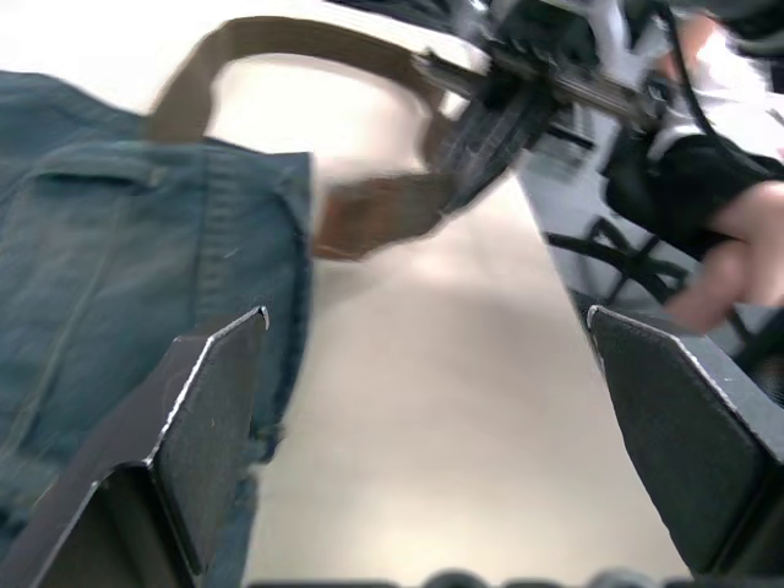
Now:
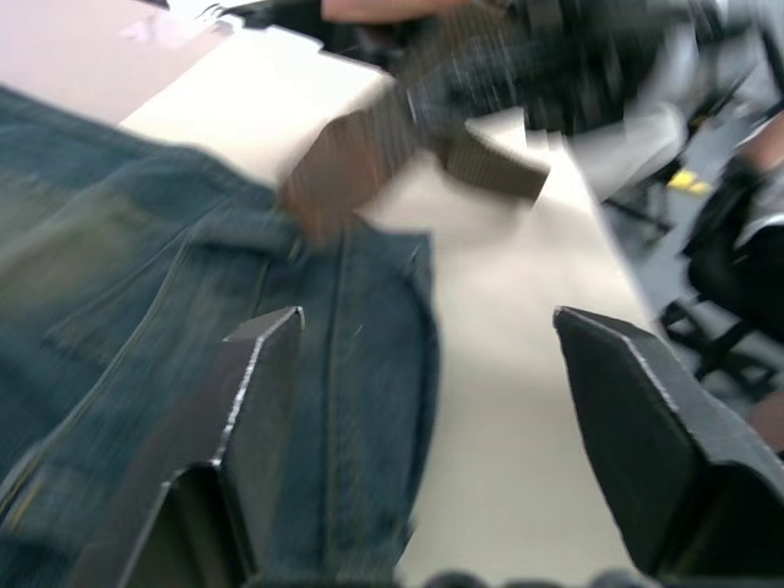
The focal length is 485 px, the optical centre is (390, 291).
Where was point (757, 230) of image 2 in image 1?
[664, 143]
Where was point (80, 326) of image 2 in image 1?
out of view
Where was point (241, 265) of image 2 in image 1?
[99, 196]
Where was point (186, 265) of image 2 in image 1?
[34, 198]
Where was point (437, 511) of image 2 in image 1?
[310, 415]
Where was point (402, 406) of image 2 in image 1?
[272, 321]
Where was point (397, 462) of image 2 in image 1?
[263, 373]
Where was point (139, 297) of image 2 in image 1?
out of view
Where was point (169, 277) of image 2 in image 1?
[15, 213]
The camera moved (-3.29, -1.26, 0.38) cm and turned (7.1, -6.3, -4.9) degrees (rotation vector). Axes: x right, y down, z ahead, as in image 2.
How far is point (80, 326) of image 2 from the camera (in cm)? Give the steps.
Match in image 1: out of view, so can't triangulate
Depth: about 18.8 cm
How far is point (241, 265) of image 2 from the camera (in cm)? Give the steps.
Match in image 1: (99, 196)
Lens distortion: small
With the camera's turn undone = (99, 196) rotated by (-7.1, 6.3, 4.9) degrees = (178, 240)
Disparity in x = 178 - 241 = -63 px
Pixels from centre = 178 - 390 = -212 px
Depth = (focal length * move right - pixels from centre * move ahead) / disparity = (485 * (-3.29) - (-212) * 0.38) / (-63) = (-1595.65 - (-80.56)) / (-63) = -1515.09 / (-63) = 24.0 cm
